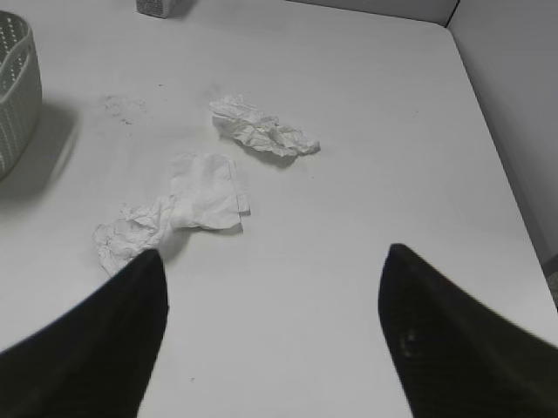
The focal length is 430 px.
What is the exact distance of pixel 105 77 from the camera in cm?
47.6

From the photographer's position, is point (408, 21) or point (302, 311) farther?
point (408, 21)

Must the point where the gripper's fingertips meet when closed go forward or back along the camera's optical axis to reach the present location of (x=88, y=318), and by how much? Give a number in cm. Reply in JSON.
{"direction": "back", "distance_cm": 3.8}

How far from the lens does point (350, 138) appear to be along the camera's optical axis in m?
0.46

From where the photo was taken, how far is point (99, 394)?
0.08m

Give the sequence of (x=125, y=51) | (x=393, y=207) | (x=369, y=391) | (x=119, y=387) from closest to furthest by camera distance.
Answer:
1. (x=119, y=387)
2. (x=369, y=391)
3. (x=393, y=207)
4. (x=125, y=51)

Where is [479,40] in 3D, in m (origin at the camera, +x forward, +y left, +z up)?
(0.607, -0.279, 0.215)

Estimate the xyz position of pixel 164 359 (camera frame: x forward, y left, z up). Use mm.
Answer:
(299, 81, -115)

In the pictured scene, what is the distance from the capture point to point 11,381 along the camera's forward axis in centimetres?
6.3

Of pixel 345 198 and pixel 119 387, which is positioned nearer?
pixel 119 387

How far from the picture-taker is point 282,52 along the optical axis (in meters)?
0.55

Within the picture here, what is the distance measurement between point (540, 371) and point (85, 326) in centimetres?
7.7

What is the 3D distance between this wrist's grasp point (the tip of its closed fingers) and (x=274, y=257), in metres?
0.24

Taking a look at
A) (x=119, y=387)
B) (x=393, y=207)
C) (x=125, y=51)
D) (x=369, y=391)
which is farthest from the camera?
(x=125, y=51)

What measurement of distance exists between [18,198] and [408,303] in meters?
0.38

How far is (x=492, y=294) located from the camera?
364 millimetres

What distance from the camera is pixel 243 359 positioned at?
306mm

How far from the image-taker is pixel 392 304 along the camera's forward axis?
110 millimetres

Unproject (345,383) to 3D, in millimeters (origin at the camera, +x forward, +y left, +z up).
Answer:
(303, -46, -134)

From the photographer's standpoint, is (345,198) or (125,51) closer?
(345,198)

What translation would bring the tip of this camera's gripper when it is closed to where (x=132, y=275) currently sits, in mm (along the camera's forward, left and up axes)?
(-21, 33, 6)

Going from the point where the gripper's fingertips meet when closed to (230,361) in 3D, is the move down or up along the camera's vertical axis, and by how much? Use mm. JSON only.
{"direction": "down", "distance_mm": 94}

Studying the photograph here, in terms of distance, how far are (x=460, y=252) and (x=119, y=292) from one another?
13.91 inches

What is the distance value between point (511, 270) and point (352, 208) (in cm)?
14.7

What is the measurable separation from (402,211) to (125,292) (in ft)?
1.14

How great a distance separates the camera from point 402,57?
0.58 m

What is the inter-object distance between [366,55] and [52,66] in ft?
1.25
